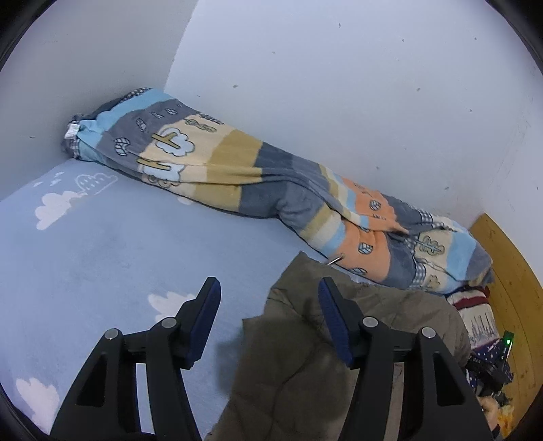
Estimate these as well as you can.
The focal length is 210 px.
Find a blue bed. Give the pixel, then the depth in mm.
[101, 254], 279 millimetres
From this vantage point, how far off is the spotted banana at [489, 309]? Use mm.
This image doesn't seem to have a spotted banana in it.
